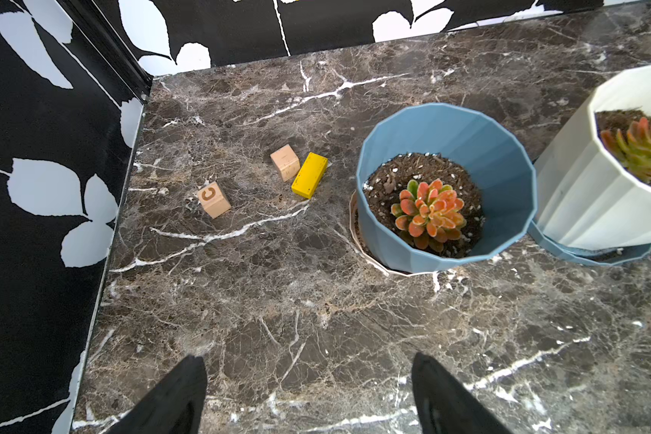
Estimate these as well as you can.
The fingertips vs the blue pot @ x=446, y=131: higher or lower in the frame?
lower
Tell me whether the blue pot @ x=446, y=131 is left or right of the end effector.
right
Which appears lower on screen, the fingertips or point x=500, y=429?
point x=500, y=429
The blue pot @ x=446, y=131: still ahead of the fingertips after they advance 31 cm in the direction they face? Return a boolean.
false
